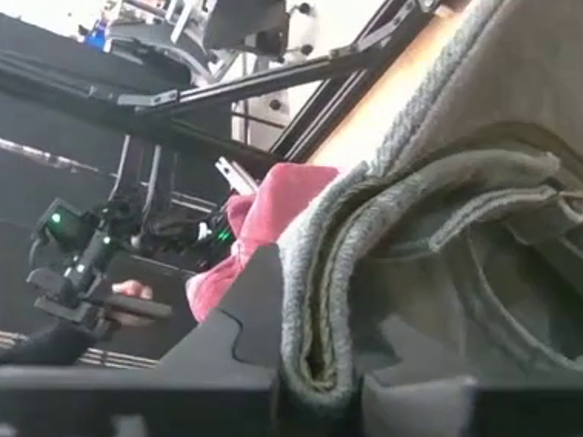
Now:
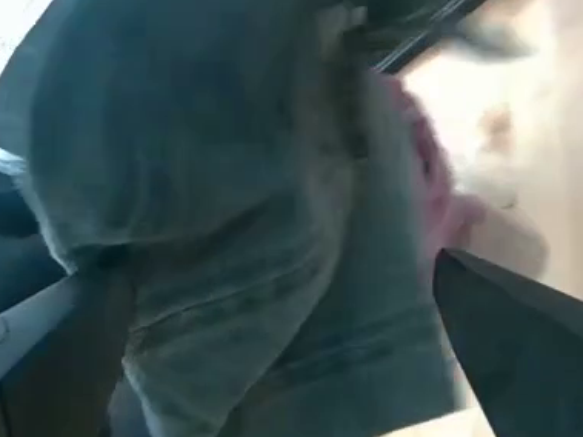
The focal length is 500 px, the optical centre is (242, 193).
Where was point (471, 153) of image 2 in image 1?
hidden
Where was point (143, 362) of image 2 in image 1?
moved
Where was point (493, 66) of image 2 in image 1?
hidden
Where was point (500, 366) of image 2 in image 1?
on the gripper
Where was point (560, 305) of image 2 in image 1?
on the gripper
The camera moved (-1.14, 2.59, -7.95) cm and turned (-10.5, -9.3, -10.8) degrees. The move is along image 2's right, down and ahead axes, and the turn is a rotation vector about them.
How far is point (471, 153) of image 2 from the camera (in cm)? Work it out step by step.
In image 1: hidden, so can't triangulate
Estimated depth ≈ 53.0 cm
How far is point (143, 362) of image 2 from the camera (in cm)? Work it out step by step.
In image 1: it moved, so can't triangulate
Estimated depth ≈ 10.7 cm
